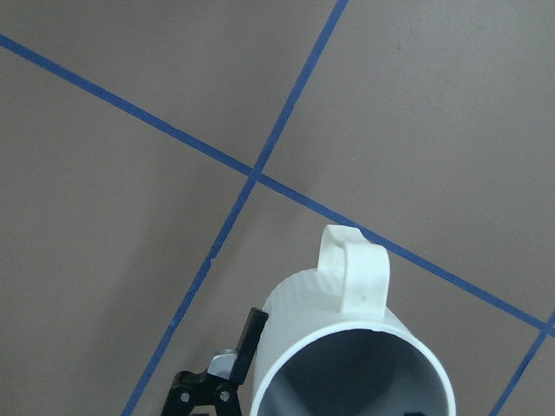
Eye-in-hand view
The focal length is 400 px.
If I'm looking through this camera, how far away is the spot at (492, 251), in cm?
45.6
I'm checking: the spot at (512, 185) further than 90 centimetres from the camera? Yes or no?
No.
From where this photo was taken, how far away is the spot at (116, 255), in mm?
422
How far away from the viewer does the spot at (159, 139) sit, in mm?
410
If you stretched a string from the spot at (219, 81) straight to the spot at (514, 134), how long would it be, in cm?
32.2
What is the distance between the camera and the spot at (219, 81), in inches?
16.0
